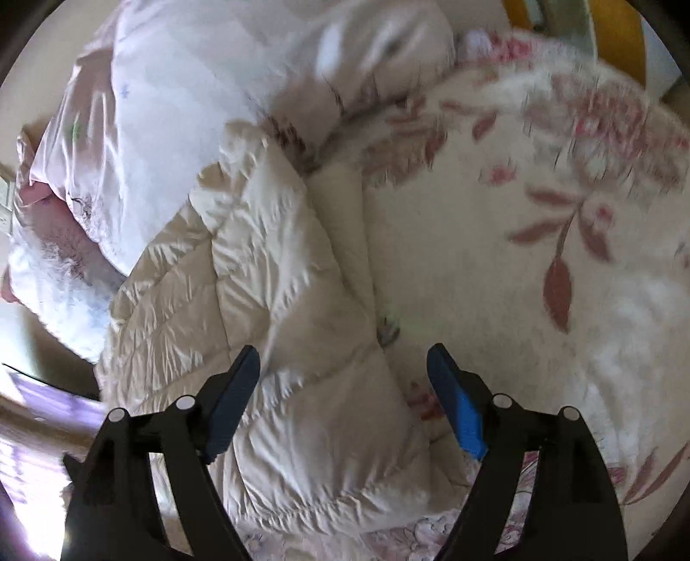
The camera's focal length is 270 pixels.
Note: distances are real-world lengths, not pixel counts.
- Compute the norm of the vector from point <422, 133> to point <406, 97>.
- Roughly 0.066 m.
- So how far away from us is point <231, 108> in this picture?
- Roughly 0.162 m.
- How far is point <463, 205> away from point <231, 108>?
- Roughly 0.186 m.
